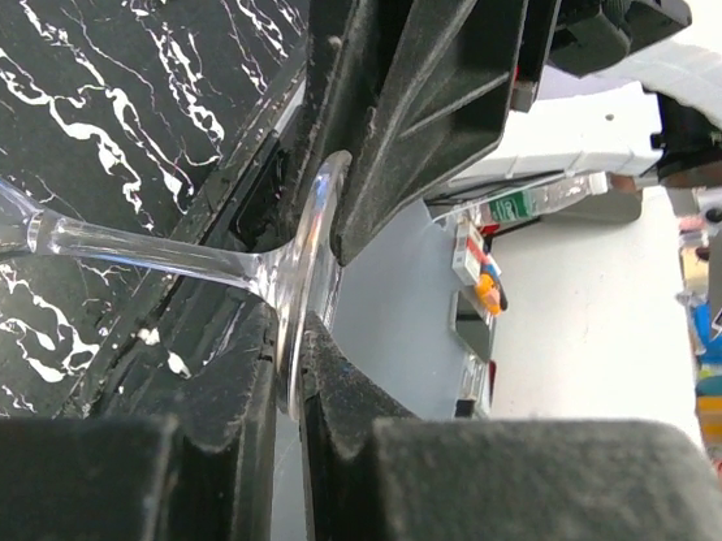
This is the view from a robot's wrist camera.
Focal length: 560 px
Prompt: Robot self-check: advance 10 millimeters in gripper direction; still short of the stem at x=63, y=236?
(1) No
(2) Yes
Response: 2

Prompt: The stem at x=63, y=236 is on the left or the right of the end effector?
(1) left
(2) right
Response: 1

